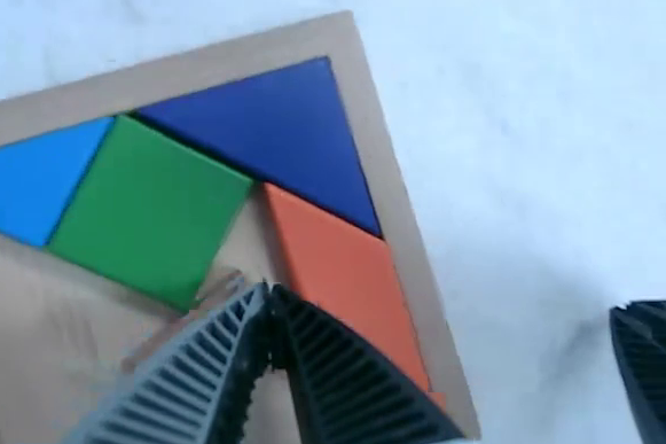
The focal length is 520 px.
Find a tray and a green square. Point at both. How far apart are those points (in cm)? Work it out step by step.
Tray: pixel (378, 162), depth ~ 13.5 cm
Green square: pixel (150, 209), depth ~ 12.3 cm
Offset in the image plane ~ 5.7 cm
Depth offset = 13.5 - 12.3 = 1.2 cm
Distance = sqrt(offset in the image plane**2 + depth offset**2) = sqrt(5.7**2 + 1.2**2) = 5.8 cm
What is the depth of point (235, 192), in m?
0.127
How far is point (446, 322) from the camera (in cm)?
14.0
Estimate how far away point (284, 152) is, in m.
0.129
